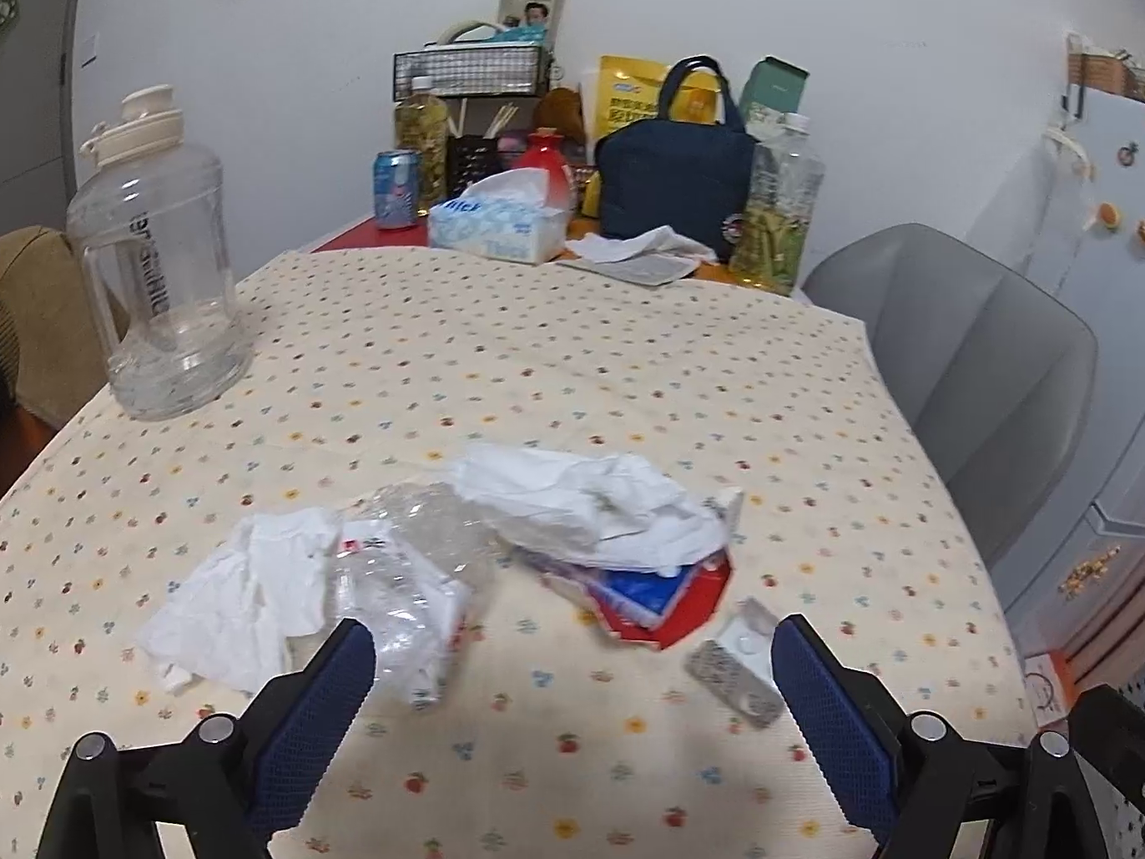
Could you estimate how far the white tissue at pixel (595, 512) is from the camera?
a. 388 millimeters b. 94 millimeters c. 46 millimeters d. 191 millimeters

d. 191 millimeters

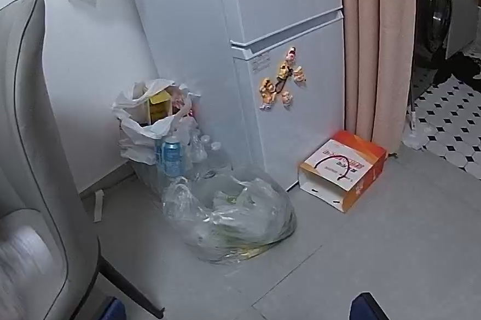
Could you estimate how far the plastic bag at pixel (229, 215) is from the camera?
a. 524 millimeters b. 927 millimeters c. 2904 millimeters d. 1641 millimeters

b. 927 millimeters

